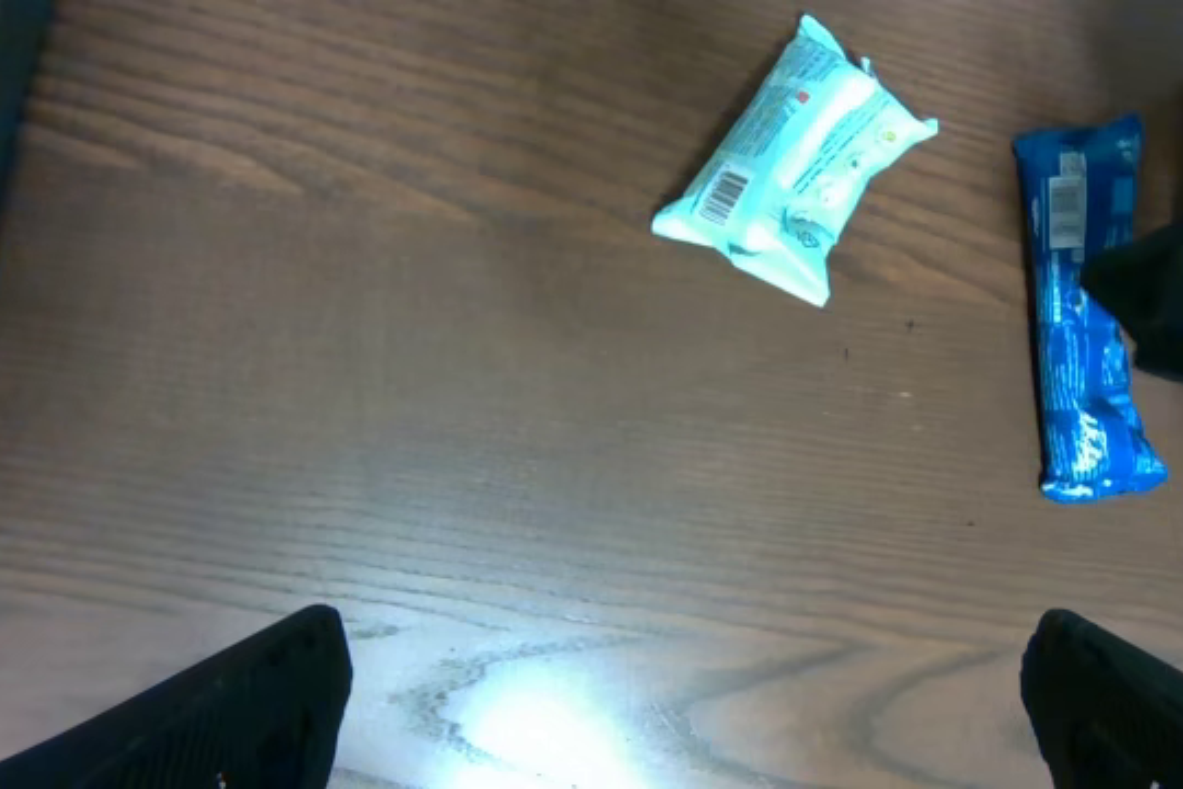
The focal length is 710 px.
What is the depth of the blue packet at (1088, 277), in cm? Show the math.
True span ≈ 18.8 cm
Edges: (1077, 130), (1106, 497)
Span in the image = √((1106 − 1077)² + (497 − 130)²) = 368 px
Distance = focal length × true span / span in the image = 710 × 18.8 / 368 = 36.3 cm
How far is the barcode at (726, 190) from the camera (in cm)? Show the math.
True span ≈ 2.4 cm
Edges: (711, 219), (737, 171)
Span in the image = √((737 − 711)² + (219 − 171)²) = 55 px
Distance = focal length × true span / span in the image = 710 × 2.4 / 55 = 31.0 cm
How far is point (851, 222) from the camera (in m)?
0.355
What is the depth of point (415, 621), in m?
0.311
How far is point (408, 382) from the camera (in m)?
0.311
